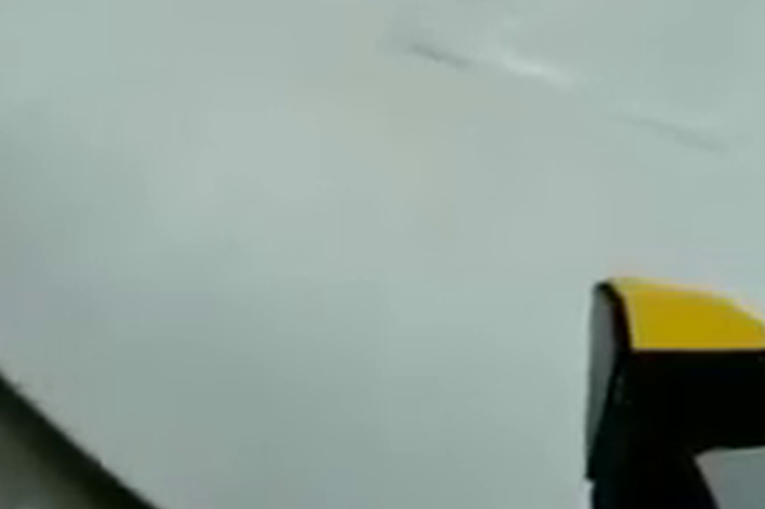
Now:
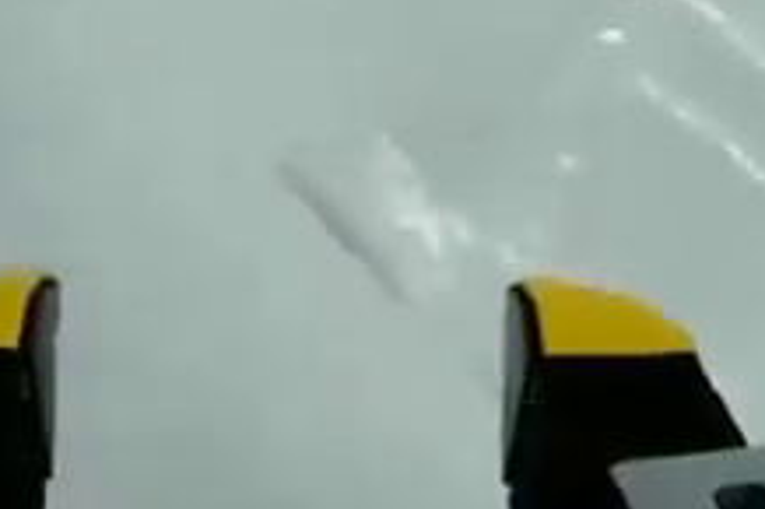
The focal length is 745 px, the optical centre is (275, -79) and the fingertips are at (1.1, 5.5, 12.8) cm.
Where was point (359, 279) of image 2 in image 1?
[471, 80]
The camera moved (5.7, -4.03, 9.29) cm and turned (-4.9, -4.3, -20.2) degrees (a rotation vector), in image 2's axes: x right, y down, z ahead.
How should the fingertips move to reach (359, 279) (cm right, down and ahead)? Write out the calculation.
Same point in image 1: (471, 80)
Lens distortion: too large to triangulate
Estimated depth ≈ 21.0 cm
Right of the camera ≈ 2.6 cm
Down from the camera ≈ 11.0 cm
Offset = (right, down, depth) − fingertips = (2.6, 11.0, 21.0) − (1.1, 5.5, 12.8) = (1.5, 5.5, 8.2) cm
Would closing now pinch that exact spot? no
